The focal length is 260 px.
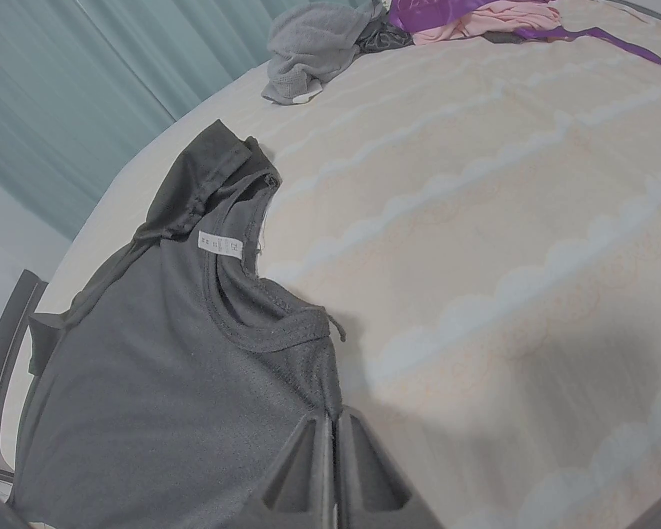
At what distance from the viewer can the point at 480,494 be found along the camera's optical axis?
0.06 metres

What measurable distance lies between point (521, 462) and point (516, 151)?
0.17 meters

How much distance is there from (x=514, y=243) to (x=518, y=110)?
0.433 ft

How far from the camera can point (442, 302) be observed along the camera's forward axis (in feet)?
0.36

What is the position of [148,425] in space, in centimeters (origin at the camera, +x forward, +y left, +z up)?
(12.2, 11.2, -9.7)

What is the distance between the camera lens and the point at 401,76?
268mm

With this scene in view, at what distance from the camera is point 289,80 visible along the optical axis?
0.31 metres

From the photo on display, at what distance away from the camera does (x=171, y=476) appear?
0.10 m

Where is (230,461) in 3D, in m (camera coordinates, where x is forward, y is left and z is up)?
(0.095, 0.046, -0.090)

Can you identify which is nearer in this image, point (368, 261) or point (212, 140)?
point (368, 261)

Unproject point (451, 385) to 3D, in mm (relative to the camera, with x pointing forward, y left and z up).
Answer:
(88, -47, -46)

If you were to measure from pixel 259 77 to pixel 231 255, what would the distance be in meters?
0.76

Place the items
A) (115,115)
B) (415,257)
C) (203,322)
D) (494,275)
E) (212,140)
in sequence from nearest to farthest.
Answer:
(494,275)
(415,257)
(203,322)
(212,140)
(115,115)

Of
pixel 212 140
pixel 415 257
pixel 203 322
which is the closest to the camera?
pixel 415 257

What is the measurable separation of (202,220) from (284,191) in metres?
0.10

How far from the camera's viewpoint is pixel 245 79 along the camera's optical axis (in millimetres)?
811

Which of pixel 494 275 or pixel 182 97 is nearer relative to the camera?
pixel 494 275

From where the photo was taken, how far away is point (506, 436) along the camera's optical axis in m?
0.07

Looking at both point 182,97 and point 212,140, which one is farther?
point 182,97

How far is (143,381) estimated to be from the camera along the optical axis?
0.14 metres

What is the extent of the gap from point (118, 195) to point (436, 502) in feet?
3.21

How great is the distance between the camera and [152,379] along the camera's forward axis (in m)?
0.14

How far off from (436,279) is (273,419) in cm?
9.7
